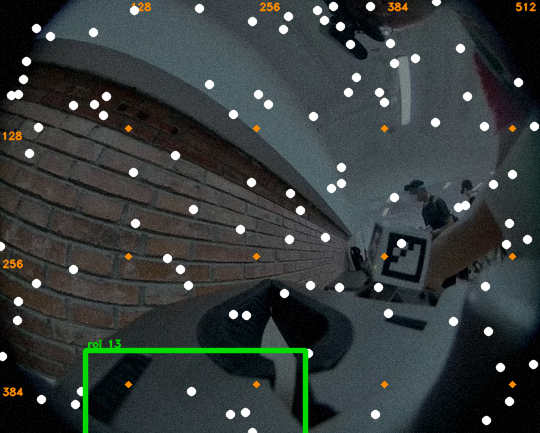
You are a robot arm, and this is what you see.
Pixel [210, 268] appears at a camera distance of 34.1 cm.
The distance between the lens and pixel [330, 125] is 161.3 cm.
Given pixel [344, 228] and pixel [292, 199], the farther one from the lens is pixel [344, 228].
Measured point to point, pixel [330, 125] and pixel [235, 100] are 189.6 cm apart.
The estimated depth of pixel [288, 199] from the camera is 79.0 cm.
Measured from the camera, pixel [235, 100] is 35.9 cm away.
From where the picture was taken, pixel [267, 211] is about 60.2 cm away.
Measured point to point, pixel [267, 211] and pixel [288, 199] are 24.3 cm apart.
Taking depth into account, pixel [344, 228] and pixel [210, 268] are 207.4 cm apart.
